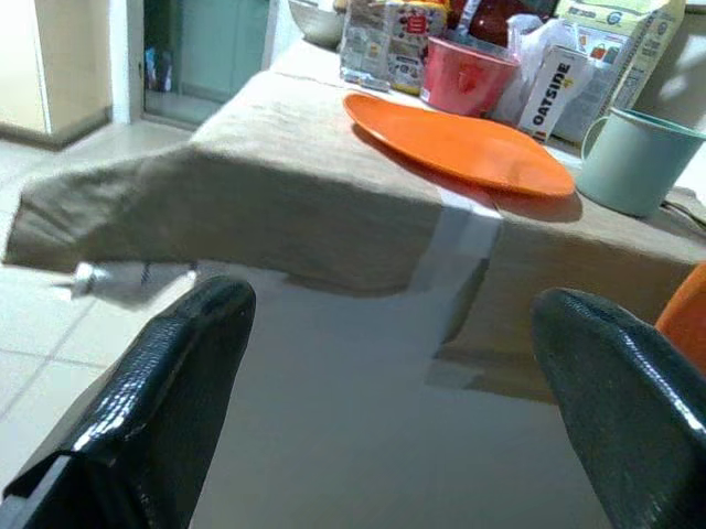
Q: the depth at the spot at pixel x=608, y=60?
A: approx. 24.0 inches
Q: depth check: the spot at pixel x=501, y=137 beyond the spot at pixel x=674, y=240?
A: yes
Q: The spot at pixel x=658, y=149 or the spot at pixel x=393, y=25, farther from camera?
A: the spot at pixel x=393, y=25
